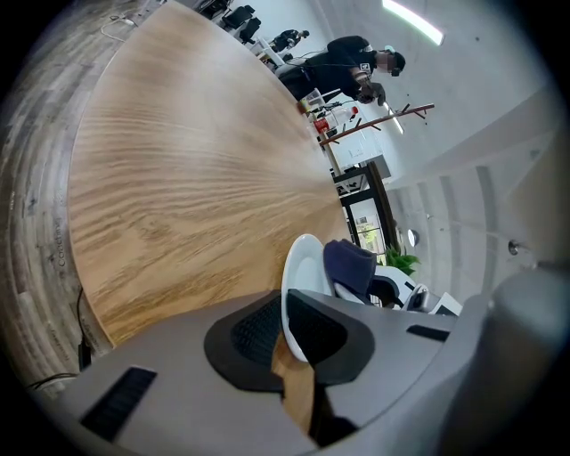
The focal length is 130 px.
How much distance separates the camera from the plate located at column 298, row 268?
Approximately 14.7 cm
Give me the depth of the spot at column 214, row 290.
Approximately 7.1 cm
What is the distance between the camera and the spot at column 260, row 123?
Approximately 16.9 cm
I need to know which of the spot at column 314, row 156 and the spot at column 272, row 111 is farther from the camera.
The spot at column 314, row 156
In the actual world, the spot at column 166, row 193 is how far from the spot at column 314, row 156?
Approximately 46.2 cm
Distance from the plate located at column 298, row 268 to the spot at column 272, row 111?
Approximately 29.6 cm
Guess how far the spot at column 249, row 272 is from the lens.
Approximately 9.8 cm
I need to know if the spot at column 220, row 265 is closer than 20 cm to the camera. True or false?
True
